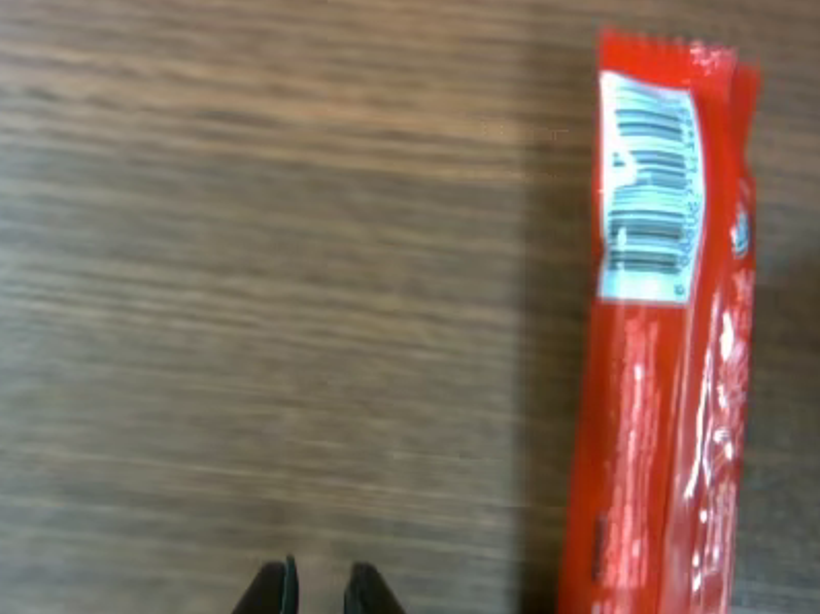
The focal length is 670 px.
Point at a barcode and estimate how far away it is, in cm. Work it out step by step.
Position in the image: (650, 153)
Endpoints: (652, 85), (652, 299)
Apparent span = 299 - 85 = 214 px
Real span ≈ 3.1 cm
Distance from the camera = focal length * real span / apparent span = 670 * 3.1 / 214 = 9.7 cm
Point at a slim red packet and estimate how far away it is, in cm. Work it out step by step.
Position in the image: (660, 441)
Endpoints: (585, 377), (745, 389)
Apparent span = sqrt((745 - 585)^2 + (389 - 377)^2) = 160 px
Real span ≈ 2.4 cm
Distance from the camera = focal length * real span / apparent span = 670 * 2.4 / 160 = 10.1 cm
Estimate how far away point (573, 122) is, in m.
0.110
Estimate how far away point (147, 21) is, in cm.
10.6
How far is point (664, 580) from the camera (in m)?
0.097
